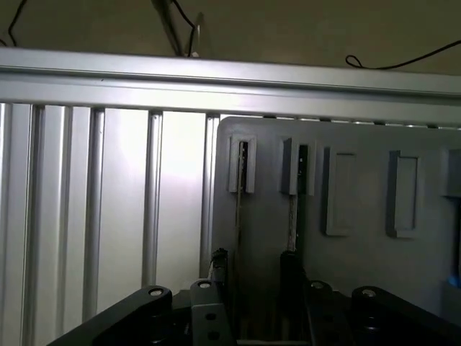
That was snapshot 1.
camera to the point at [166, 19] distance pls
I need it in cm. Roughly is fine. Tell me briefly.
Its depth is about 44 cm.
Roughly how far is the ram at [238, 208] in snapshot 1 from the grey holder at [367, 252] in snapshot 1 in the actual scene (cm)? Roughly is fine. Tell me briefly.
Straight line: 9 cm.
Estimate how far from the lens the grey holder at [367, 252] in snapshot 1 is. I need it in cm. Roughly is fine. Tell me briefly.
Maybe 19 cm.
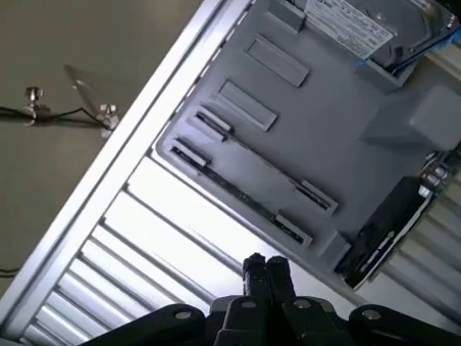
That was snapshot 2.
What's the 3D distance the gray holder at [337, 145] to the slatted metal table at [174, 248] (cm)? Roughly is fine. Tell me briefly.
Roughly 17 cm.
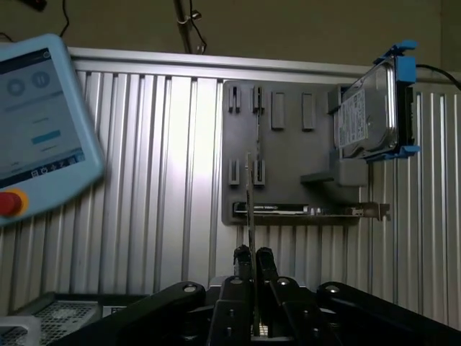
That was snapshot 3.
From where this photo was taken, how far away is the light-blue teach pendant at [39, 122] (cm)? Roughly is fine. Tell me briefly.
Roughly 38 cm.
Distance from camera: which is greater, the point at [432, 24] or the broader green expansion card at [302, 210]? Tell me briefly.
The point at [432, 24].
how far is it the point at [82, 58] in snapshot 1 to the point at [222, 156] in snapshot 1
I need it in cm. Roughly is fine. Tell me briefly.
I get 12 cm.
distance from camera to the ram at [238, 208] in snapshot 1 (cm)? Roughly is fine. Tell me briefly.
The depth is 18 cm.
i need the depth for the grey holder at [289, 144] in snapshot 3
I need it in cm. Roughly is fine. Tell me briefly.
About 42 cm.
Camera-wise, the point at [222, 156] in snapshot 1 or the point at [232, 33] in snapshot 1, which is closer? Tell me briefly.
The point at [222, 156] in snapshot 1 is the nearer one.
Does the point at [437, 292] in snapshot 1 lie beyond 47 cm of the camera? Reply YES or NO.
NO.
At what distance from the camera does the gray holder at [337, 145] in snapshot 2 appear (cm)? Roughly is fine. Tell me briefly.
About 35 cm from the camera.
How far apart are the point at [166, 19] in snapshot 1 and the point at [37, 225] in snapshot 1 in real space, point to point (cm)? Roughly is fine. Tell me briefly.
Somewhere around 38 cm.
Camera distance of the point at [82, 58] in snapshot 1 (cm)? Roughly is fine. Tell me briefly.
Approximately 19 cm.
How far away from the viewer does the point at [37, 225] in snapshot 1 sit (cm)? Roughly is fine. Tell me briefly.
Around 19 cm.
